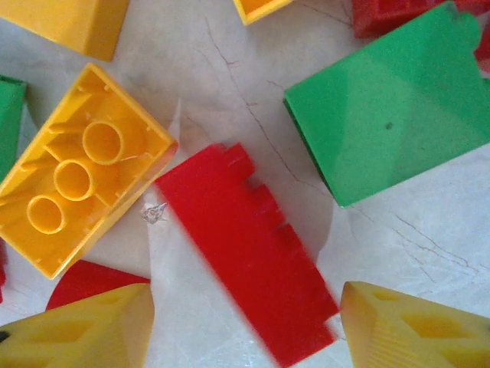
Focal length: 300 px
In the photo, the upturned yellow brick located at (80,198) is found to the left of the gripper.
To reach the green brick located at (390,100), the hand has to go right.
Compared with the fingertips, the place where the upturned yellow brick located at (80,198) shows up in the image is higher.
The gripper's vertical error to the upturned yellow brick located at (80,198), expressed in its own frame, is 2.8 cm up.
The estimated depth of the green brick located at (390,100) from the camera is 6.6 cm.
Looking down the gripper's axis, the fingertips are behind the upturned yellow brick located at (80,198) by 1.2 cm.
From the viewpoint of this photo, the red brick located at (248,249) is 8.2 cm away.
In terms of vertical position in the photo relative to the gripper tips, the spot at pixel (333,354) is further down.
